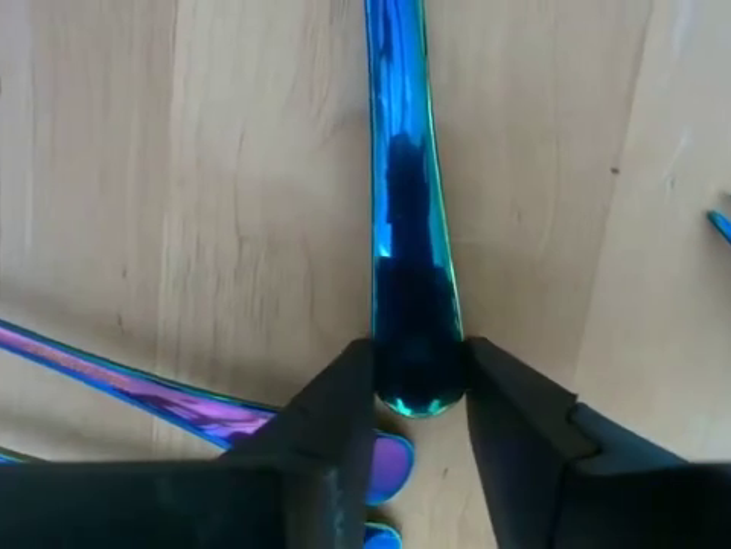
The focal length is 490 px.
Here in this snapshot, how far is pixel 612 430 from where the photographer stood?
0.215 feet

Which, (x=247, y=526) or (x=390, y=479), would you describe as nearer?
(x=247, y=526)

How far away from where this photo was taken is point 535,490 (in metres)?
0.07

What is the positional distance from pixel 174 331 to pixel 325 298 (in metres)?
0.04

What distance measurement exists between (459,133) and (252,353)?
2.55 inches

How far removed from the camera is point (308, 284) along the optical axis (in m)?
0.11

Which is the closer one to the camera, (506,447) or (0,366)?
(506,447)

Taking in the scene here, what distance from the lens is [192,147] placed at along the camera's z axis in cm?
10.4

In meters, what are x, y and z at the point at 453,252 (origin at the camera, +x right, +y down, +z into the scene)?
(0.019, -0.005, 0.104)

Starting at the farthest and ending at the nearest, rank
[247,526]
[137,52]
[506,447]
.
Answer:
[137,52] > [506,447] > [247,526]

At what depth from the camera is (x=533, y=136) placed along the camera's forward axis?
99 millimetres

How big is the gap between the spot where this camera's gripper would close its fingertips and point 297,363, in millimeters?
29

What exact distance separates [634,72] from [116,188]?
0.11 metres

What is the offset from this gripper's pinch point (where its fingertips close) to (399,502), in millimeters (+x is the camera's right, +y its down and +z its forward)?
(-6, 33, 6)

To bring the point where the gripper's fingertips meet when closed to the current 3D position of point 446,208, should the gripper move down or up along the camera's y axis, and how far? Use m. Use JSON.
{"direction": "up", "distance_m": 0.034}

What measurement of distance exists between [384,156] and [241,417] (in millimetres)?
63

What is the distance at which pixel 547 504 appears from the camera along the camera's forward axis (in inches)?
2.65

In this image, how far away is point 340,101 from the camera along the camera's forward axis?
0.329 feet

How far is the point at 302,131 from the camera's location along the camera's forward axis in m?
0.10

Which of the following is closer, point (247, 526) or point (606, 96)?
point (247, 526)

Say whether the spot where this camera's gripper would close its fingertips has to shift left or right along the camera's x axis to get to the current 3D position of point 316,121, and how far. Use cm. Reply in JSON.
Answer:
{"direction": "left", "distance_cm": 2.4}

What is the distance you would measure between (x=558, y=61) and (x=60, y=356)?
0.401ft

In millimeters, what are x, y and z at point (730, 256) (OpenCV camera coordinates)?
(77, -4, 100)

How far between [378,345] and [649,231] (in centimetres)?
6.1

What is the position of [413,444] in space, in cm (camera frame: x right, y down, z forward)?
(1.1, 3.9, 11.1)

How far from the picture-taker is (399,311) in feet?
0.33

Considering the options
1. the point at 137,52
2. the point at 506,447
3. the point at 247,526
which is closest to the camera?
the point at 247,526
